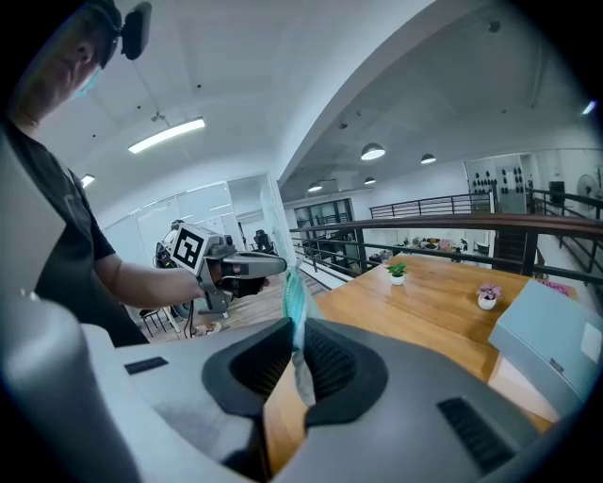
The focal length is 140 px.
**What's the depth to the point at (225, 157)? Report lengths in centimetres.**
approx. 243.6 cm

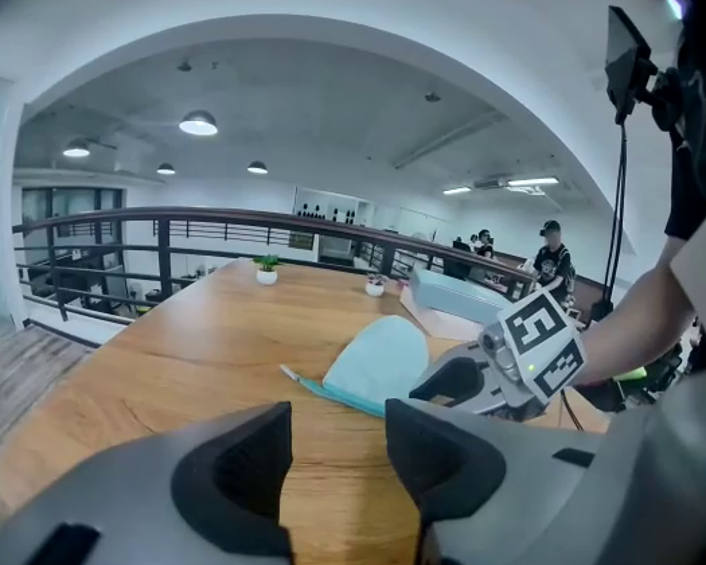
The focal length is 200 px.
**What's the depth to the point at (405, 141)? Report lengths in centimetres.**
approx. 431.4 cm

